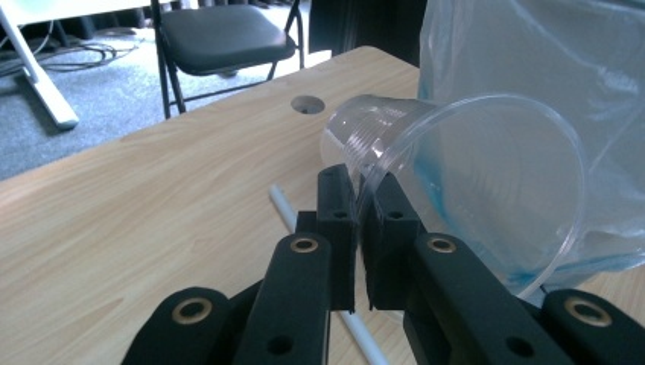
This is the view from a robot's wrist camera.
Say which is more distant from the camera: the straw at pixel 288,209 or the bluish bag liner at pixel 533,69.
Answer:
The straw is farther.
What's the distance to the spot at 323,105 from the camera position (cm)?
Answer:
48.5 centimetres or so.
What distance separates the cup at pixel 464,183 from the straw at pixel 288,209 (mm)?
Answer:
About 181 millimetres apart.
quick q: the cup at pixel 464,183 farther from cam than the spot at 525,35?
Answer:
Yep.
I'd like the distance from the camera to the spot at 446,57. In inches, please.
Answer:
About 7.8 inches from the camera.
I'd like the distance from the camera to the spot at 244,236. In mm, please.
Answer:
It's about 316 millimetres away.
